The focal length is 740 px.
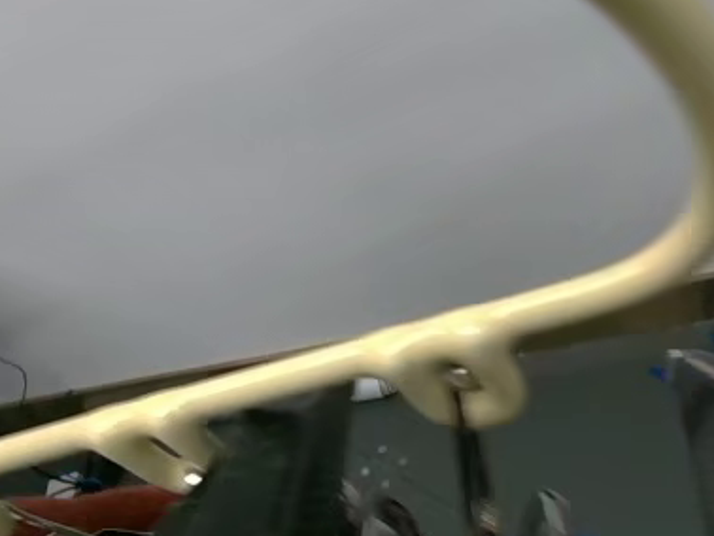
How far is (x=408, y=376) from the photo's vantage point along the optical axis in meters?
0.107

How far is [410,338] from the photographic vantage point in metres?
0.108

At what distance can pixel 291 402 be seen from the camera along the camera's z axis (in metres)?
0.086

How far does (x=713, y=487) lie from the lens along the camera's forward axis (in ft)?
0.289

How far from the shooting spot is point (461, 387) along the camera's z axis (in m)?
0.107
